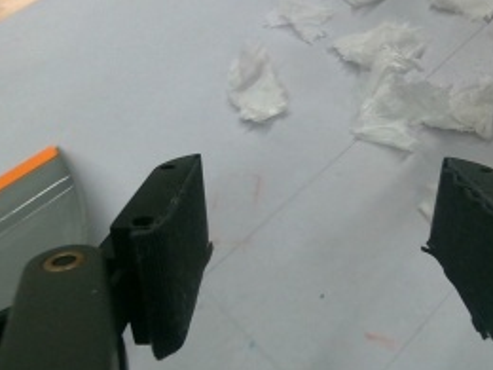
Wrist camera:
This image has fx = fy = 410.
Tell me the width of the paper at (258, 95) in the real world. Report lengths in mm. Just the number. 33
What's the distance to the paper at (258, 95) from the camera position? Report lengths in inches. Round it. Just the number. 10
